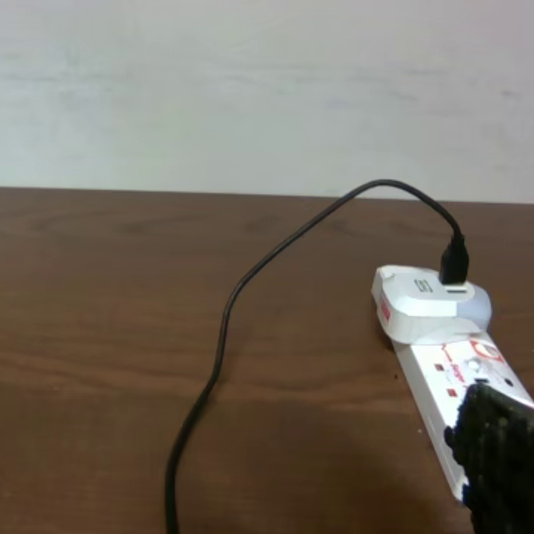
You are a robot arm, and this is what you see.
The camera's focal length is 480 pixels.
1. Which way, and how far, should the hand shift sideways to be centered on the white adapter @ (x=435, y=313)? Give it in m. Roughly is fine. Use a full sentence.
Lining my fingers up with the white adapter takes a sideways move of 0.15 meters right.
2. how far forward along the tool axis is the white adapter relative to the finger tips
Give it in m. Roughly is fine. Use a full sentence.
Along the tool axis, the white adapter sits beyond the tool tip by 0.20 meters.
